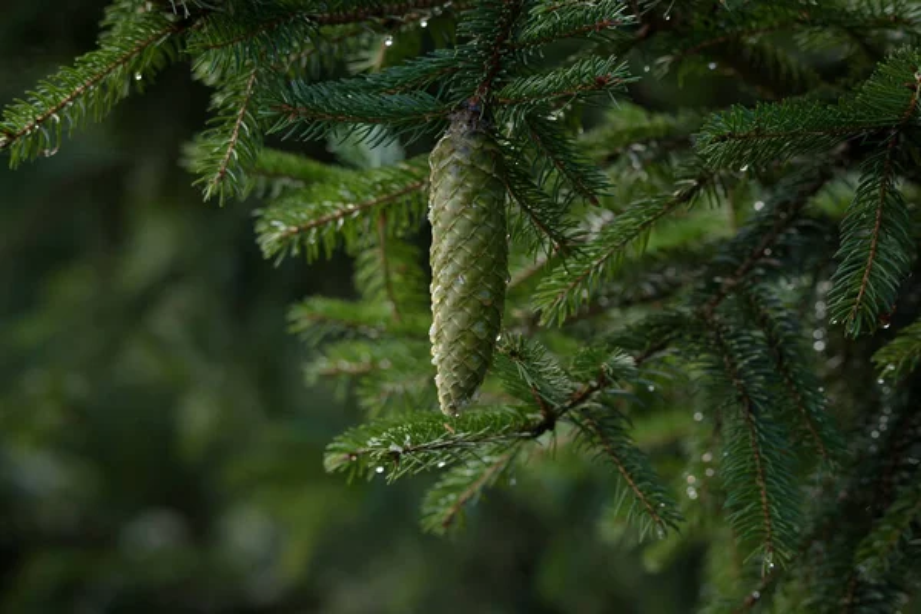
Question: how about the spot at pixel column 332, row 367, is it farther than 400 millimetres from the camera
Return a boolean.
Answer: True

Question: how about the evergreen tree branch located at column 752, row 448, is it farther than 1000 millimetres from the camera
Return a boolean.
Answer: False

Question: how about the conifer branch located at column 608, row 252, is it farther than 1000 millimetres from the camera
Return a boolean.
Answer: False

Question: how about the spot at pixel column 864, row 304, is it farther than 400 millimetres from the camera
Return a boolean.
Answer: True

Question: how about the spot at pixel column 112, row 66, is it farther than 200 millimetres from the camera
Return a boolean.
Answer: True

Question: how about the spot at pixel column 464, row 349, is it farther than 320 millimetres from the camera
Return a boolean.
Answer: True

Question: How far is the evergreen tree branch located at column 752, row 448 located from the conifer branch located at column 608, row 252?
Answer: About 107 millimetres.

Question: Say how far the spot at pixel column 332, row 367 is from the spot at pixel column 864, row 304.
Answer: About 326 millimetres.

